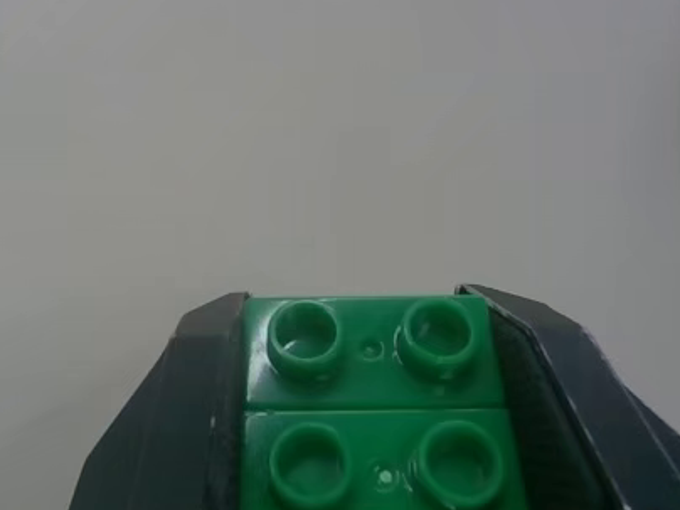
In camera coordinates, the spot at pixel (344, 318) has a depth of 3in.
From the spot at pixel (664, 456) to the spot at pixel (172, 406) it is 2in.
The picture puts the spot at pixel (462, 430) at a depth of 3in.
